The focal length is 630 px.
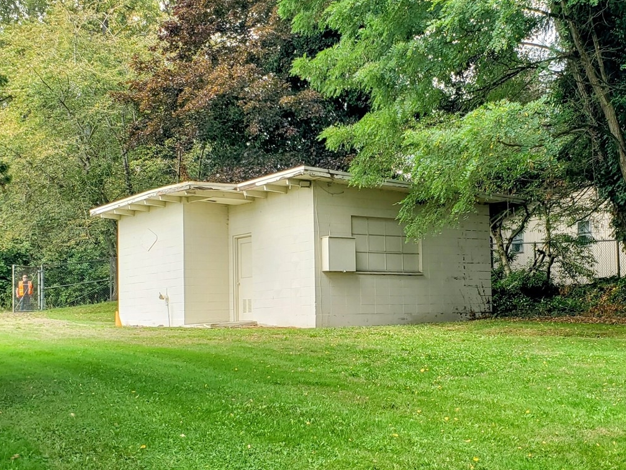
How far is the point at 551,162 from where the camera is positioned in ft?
41.5

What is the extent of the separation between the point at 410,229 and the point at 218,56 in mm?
9838

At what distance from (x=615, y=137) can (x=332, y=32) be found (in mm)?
8464

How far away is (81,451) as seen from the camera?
4.46m

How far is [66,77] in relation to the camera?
21074 millimetres

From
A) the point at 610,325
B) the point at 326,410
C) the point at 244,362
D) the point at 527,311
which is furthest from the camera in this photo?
the point at 527,311

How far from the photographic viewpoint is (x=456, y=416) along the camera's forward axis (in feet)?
16.3

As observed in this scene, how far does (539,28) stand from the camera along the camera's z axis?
39.5 ft

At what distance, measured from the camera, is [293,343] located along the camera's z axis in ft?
31.3

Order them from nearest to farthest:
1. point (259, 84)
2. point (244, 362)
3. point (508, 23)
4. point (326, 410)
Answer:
1. point (326, 410)
2. point (244, 362)
3. point (508, 23)
4. point (259, 84)

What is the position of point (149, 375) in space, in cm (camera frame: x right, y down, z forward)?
(-180, 157, 711)

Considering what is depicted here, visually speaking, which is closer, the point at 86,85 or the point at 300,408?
the point at 300,408

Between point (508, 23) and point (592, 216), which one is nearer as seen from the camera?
point (508, 23)

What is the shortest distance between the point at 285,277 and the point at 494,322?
14.8 ft

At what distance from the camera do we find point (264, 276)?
14.2 meters

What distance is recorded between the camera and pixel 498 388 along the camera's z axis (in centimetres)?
589

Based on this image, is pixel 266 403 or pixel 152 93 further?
pixel 152 93

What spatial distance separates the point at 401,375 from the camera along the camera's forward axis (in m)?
6.72

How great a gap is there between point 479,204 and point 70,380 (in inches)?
438

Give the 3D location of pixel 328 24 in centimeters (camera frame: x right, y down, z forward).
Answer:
(34, -419, 1291)

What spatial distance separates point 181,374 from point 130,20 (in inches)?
826

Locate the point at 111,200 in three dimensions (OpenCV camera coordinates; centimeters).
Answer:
(-684, -114, 2224)

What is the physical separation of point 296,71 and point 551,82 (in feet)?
18.5
